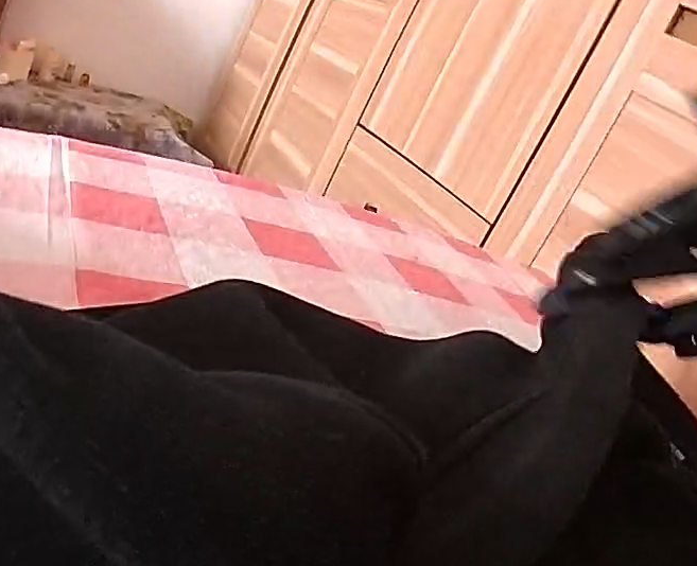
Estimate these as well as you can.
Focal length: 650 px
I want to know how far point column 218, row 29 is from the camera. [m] 1.671 meters.
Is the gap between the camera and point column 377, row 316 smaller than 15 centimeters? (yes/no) No.
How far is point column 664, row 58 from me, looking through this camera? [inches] 25.1 inches.
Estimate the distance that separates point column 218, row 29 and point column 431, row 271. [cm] 144.7 centimeters.
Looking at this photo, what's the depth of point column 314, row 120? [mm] 1255 millimeters.
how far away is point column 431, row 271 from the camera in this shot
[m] 0.466 meters.
